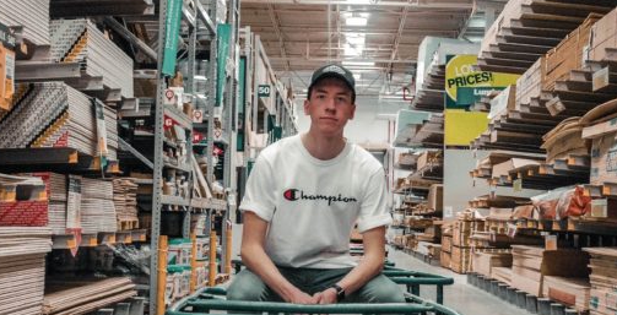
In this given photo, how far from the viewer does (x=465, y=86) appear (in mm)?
12457

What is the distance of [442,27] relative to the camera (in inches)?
920

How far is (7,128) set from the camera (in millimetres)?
4311

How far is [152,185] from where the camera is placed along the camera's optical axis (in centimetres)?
613

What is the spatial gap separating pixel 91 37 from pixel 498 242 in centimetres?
702

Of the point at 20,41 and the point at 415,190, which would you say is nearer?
the point at 20,41

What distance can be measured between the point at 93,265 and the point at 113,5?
2180 millimetres

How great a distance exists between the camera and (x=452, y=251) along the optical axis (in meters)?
12.9

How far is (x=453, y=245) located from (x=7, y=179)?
999 centimetres

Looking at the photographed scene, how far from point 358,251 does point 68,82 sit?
2490 mm

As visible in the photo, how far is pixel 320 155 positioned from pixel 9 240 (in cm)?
163

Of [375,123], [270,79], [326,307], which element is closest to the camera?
[326,307]

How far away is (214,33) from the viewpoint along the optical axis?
7954mm

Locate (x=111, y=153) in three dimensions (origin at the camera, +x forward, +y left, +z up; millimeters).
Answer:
(5076, 1333, 25)

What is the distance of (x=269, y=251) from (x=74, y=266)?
3511mm

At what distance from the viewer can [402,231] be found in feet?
77.7

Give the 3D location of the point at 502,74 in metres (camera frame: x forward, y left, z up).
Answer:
(12.02, -3.05, 1.32)

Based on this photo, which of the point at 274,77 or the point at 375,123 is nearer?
the point at 274,77

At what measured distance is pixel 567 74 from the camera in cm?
635

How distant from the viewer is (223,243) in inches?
380

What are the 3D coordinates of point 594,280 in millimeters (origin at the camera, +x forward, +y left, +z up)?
(5734, -2129, -914)

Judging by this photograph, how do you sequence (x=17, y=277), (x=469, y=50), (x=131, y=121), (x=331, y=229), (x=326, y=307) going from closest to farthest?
(x=326, y=307) < (x=331, y=229) < (x=17, y=277) < (x=131, y=121) < (x=469, y=50)

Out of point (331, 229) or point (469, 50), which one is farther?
point (469, 50)
